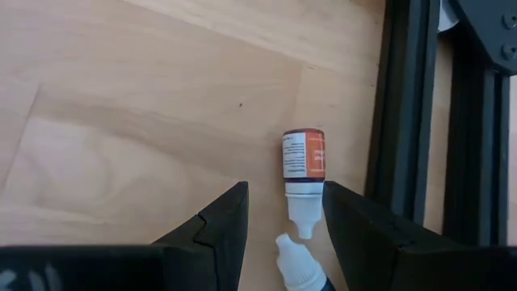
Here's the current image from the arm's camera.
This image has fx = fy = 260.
tool tip to the small orange-labelled bottle at 304,166 along axis = 1 cm
the black frame rail at 404,121 along-axis distance ahead of gripper = 3 cm
lateral correction for the black frame rail at 404,121 = Right
the small orange-labelled bottle at 304,166 lateral displacement relative to the gripper = 1 cm to the right
